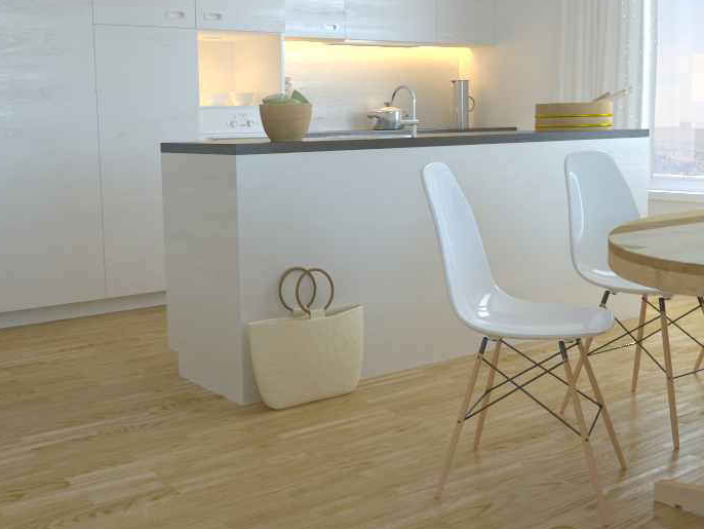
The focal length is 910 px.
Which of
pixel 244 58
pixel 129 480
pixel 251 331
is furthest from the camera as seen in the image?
pixel 244 58

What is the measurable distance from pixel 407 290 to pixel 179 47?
6.94ft

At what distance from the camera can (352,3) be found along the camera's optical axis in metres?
5.86

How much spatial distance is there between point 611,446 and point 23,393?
2.15m

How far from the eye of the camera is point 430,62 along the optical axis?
684 cm

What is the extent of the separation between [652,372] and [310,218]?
1514mm

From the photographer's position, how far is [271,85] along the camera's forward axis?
5480mm

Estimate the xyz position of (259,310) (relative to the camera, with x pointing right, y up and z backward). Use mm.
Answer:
(-339, -168, -3306)

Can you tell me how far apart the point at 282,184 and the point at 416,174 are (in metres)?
0.65

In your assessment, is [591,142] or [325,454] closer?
[325,454]

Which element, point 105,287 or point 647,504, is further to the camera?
point 105,287

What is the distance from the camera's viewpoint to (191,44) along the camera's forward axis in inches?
196

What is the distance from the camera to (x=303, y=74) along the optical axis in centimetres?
615

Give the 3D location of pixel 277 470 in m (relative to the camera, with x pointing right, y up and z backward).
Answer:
(-0.22, -0.61, -2.70)

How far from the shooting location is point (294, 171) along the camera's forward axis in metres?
3.33

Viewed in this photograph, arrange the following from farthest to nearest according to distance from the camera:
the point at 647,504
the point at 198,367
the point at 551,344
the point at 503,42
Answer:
the point at 503,42, the point at 551,344, the point at 198,367, the point at 647,504

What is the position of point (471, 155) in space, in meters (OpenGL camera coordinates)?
(0.51, 0.46, -3.88)

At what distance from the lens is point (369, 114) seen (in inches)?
258

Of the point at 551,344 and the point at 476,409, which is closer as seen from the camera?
the point at 476,409

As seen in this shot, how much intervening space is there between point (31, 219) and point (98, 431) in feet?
6.10

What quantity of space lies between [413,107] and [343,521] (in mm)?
1900

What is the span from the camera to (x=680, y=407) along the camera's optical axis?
3280 mm

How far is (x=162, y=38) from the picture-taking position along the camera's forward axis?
4859 mm
